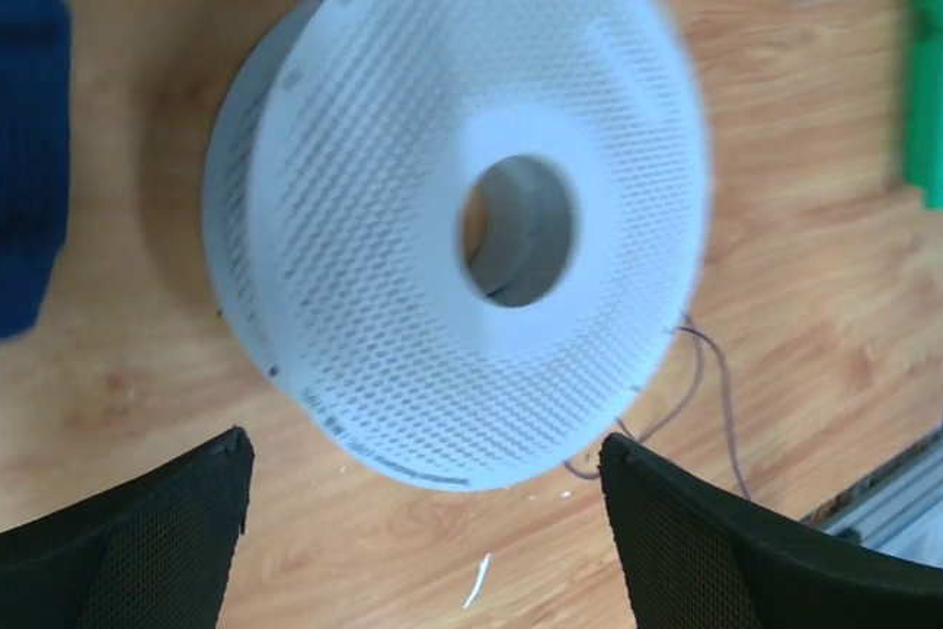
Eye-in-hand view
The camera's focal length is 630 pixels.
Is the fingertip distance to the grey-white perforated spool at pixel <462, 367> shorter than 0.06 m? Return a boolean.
False
